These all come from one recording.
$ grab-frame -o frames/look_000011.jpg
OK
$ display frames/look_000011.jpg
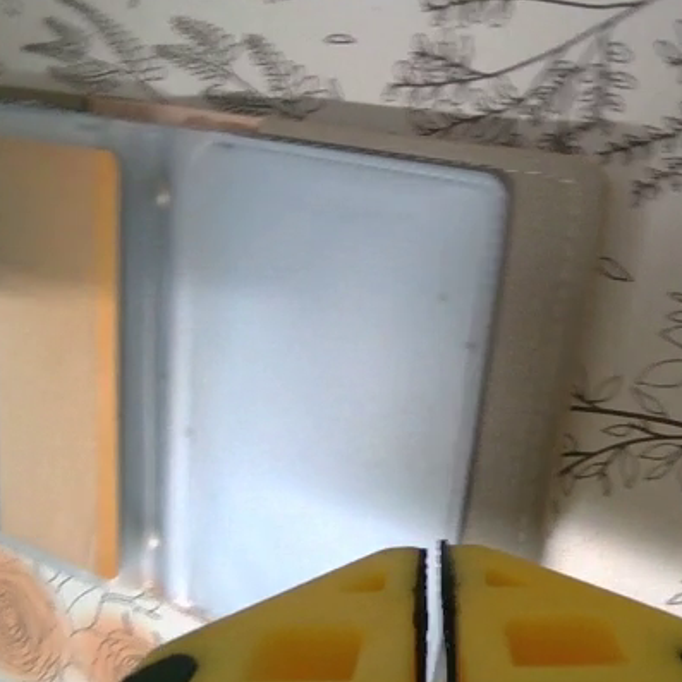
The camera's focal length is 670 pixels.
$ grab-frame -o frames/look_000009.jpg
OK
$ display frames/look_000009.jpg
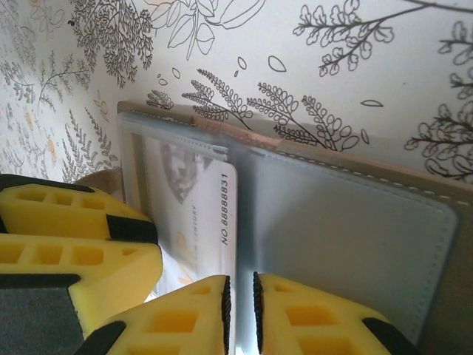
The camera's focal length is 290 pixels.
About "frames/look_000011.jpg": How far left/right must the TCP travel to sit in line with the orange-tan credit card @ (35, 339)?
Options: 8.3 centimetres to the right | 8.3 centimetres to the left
8.3 centimetres to the left
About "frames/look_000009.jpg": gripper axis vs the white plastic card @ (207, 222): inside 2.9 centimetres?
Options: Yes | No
Yes
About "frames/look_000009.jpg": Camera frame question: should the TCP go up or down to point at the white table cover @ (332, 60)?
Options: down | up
up
